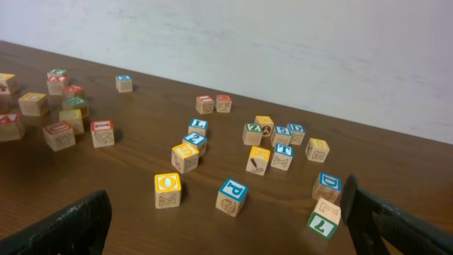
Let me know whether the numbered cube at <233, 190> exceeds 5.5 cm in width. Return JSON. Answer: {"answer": false}
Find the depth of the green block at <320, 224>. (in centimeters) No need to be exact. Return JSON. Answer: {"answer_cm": 28}
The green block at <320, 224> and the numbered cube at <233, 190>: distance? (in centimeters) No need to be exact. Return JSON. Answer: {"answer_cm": 12}
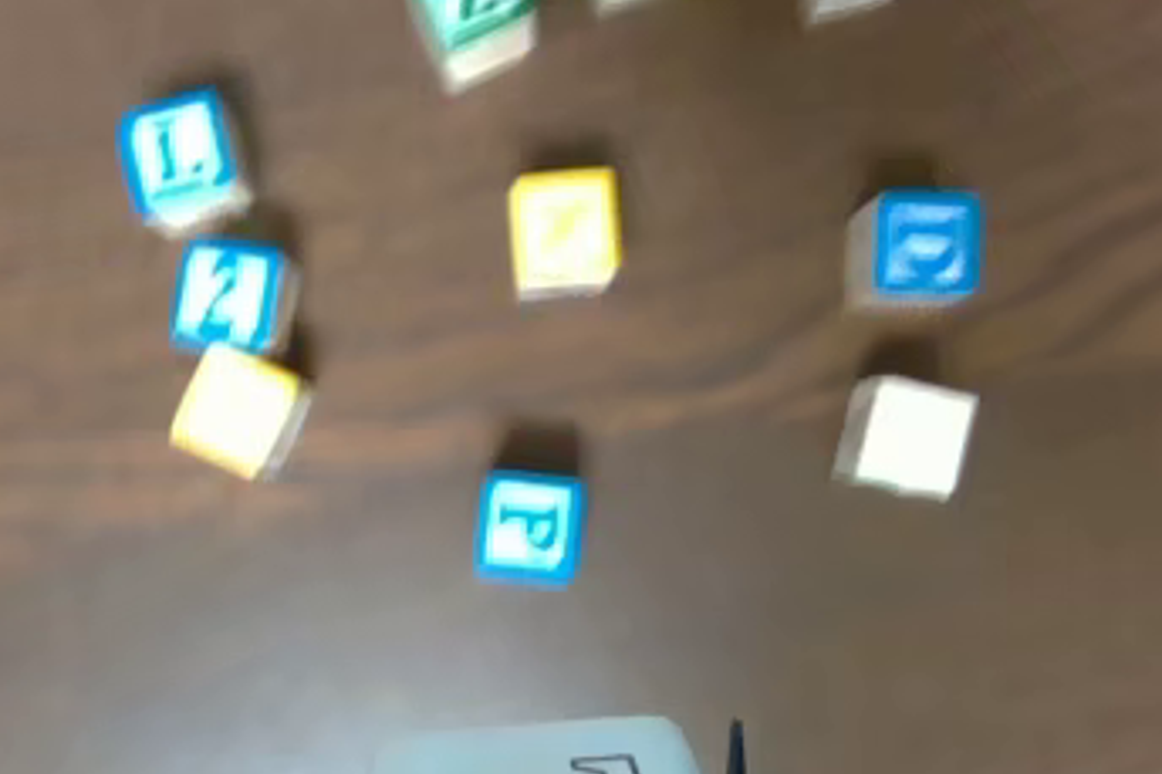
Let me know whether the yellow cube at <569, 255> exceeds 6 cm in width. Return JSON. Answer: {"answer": false}
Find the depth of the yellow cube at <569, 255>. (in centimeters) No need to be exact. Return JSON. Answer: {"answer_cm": 33}
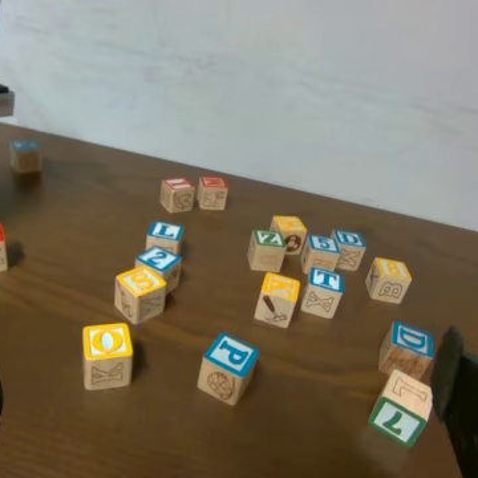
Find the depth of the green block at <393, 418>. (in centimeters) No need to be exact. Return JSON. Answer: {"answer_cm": 28}
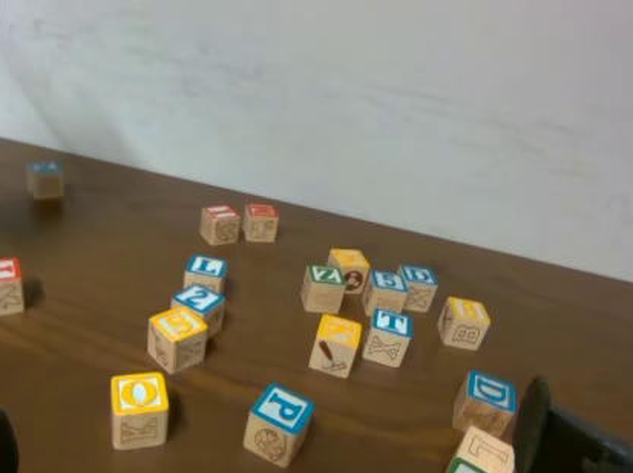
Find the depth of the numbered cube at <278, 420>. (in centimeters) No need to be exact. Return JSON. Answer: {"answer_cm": 28}
